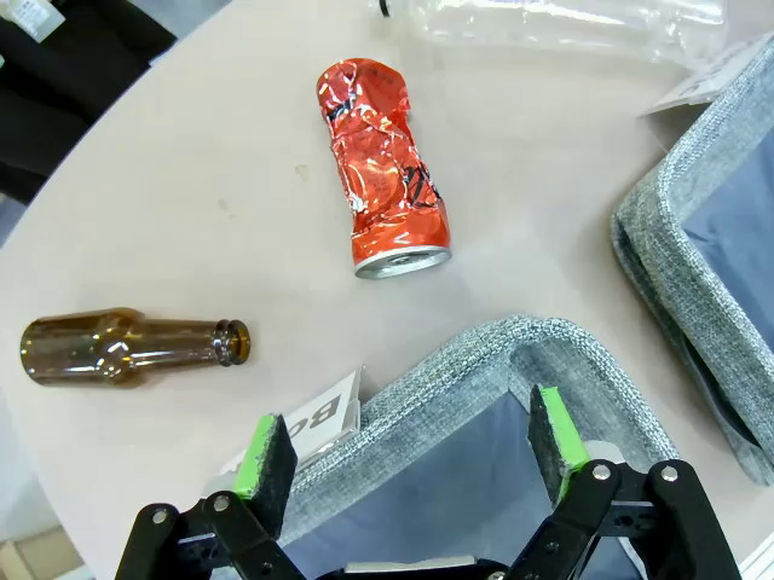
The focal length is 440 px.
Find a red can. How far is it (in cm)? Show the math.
Pixel: (380, 169)
Opposite edges: (339, 174), (418, 157)
Apparent span = √((418 − 339)² + (174 − 157)²) = 81 px
Physical span ≈ 4.3 cm
Depth = focal length × physical span / apparent span = 440 × 4.3 / 81 = 23.4 cm
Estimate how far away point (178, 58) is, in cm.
30.0
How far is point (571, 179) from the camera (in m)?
0.24
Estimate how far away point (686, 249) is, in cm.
15.0
